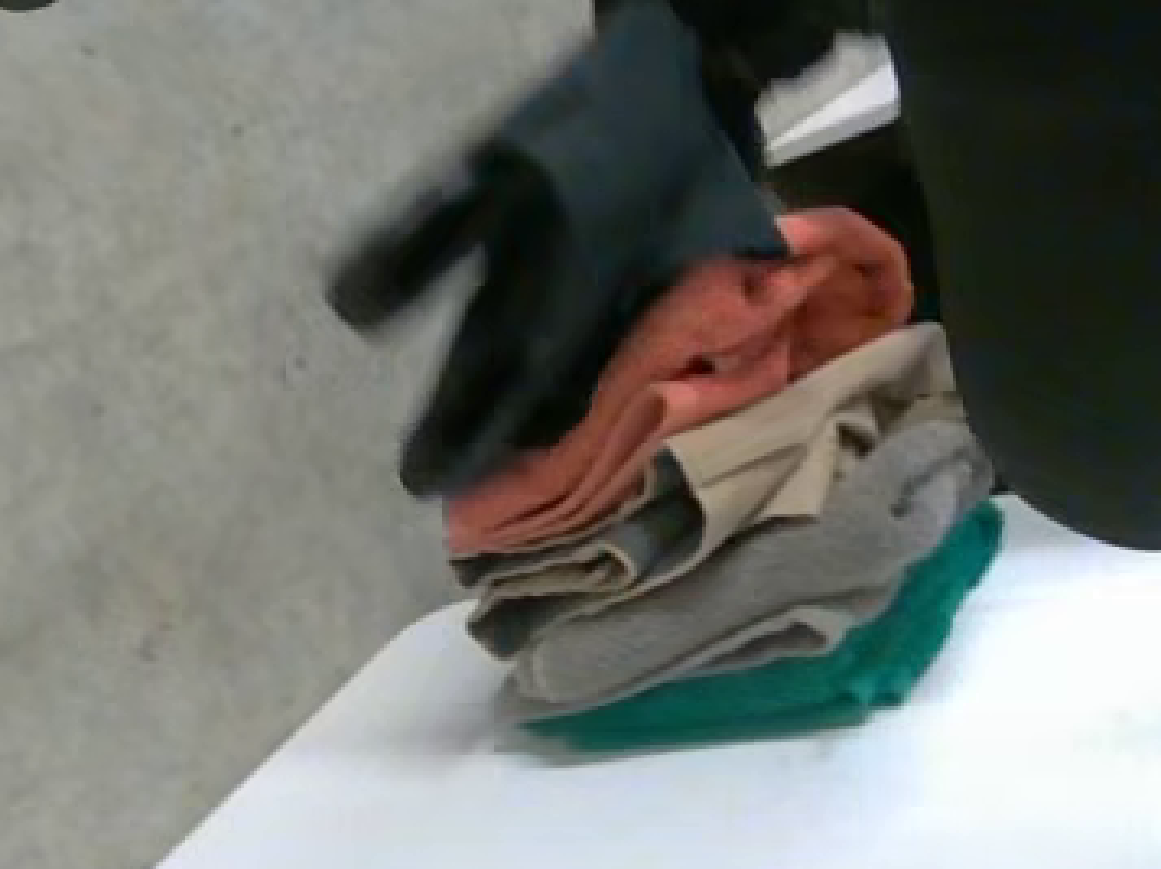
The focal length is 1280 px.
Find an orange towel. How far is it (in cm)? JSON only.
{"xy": [733, 330], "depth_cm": 53.3}
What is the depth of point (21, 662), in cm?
70.4
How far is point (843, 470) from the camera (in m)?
0.532
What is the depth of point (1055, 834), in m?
0.430
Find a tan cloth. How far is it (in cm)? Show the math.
Position in the image: (769, 460)
Endpoints: (683, 433), (734, 538)
Span in pixels = √((734 - 683)² + (538 - 433)²) = 117 px
Physical span ≈ 4.9 cm
Depth = focal length · physical span / span in pixels = 1280 · 4.9 / 117 = 53.6 cm
